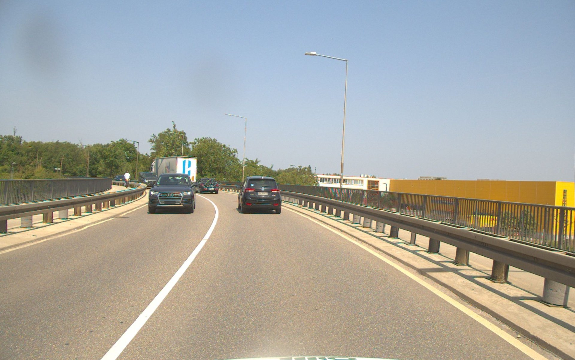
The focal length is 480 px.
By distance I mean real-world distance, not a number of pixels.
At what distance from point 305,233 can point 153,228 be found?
4.70 meters

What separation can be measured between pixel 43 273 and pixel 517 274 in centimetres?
754

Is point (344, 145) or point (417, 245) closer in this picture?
point (417, 245)

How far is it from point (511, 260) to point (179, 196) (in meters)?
16.6

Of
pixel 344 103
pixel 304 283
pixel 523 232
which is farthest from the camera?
pixel 344 103

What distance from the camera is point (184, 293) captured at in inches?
256

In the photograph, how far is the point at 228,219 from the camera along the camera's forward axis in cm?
1802

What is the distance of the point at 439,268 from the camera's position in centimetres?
821

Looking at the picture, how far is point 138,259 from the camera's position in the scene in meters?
9.09

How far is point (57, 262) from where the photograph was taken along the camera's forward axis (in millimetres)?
8591

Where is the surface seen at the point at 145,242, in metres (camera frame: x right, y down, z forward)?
(-3.53, 1.50, 11.62)

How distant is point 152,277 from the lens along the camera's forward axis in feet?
24.8

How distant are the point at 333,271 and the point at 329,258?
1.33m

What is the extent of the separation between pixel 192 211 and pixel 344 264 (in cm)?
1374

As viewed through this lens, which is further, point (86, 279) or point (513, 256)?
point (86, 279)

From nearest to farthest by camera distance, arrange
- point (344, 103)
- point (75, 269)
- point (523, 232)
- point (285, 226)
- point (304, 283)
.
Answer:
point (304, 283), point (75, 269), point (523, 232), point (285, 226), point (344, 103)

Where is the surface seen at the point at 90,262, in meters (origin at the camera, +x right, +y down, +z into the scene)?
(-3.70, 1.50, 8.88)

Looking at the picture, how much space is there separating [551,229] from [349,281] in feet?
18.8

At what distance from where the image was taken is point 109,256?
950 centimetres

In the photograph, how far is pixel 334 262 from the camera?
29.8ft

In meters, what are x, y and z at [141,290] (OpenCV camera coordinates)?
(-2.07, 1.49, 6.64)

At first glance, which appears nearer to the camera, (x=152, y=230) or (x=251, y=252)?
(x=251, y=252)

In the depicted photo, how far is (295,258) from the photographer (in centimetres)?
938
